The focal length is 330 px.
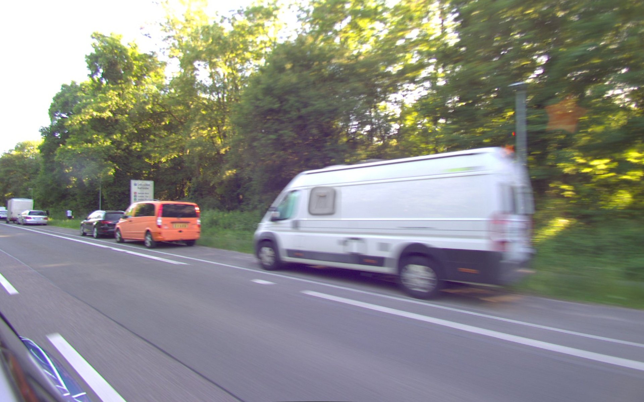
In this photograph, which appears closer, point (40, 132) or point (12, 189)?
point (40, 132)

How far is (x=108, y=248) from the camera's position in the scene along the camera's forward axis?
13282 millimetres

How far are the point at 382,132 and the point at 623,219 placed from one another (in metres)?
8.89

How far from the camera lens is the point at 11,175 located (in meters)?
76.0

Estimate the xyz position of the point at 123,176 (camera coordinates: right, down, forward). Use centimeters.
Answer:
(-2120, -253, 3660)

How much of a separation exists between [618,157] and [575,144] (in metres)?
1.99

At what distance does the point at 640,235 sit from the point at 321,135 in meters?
12.2

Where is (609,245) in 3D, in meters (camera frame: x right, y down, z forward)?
(7.62, 1.16, 8.70)

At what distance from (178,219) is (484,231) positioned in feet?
37.5

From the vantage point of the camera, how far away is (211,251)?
1267 cm

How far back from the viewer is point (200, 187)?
111 ft

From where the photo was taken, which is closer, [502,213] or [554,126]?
[502,213]

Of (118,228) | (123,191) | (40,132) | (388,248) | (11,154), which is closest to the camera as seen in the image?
(388,248)

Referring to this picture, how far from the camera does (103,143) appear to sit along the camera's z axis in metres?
35.0

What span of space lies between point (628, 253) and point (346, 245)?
25.4 ft

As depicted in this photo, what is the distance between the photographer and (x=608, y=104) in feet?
35.8

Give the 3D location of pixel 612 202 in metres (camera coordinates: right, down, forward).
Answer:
(8.97, 0.08, 10.16)

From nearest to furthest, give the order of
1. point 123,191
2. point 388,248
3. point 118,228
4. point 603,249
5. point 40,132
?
point 388,248, point 603,249, point 118,228, point 123,191, point 40,132

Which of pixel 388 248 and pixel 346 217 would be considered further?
pixel 346 217

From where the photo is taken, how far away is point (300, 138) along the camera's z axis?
50.2 feet

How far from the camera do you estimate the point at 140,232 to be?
44.0 feet

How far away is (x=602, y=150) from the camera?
10.6m

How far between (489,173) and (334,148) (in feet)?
33.3
